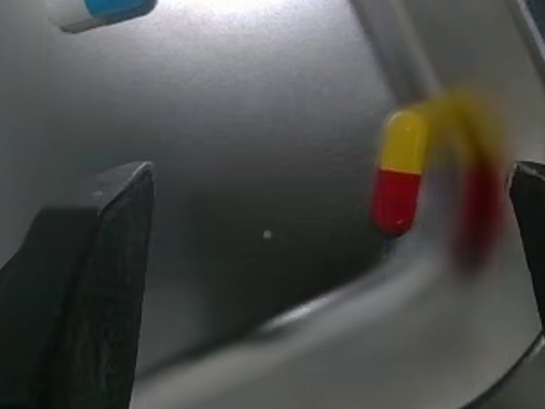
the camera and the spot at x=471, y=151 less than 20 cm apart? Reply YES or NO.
YES.
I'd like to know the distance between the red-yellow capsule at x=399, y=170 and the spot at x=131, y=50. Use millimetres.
54
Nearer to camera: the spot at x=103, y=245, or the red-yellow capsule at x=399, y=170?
spot at x=103, y=245
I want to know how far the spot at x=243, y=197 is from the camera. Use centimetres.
13.1
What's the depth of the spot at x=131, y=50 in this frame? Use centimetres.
12.9
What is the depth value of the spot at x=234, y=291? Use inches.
5.2
